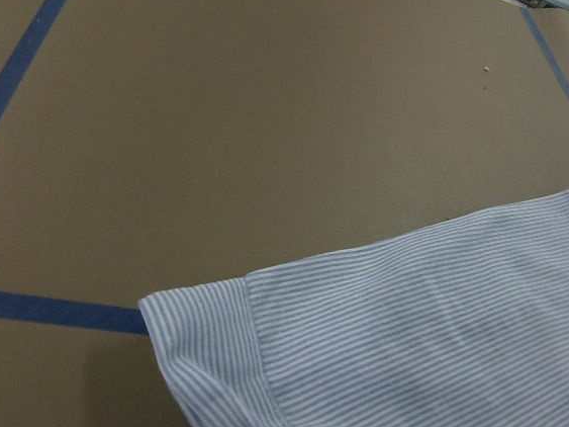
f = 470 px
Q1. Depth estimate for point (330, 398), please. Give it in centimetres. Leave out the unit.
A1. 17.9

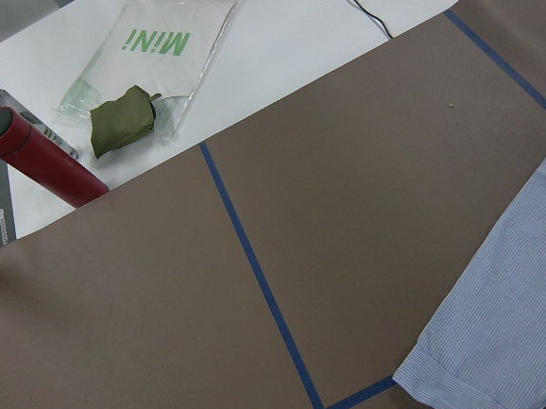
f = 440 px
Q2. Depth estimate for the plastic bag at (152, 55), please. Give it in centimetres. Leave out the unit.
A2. 91.8

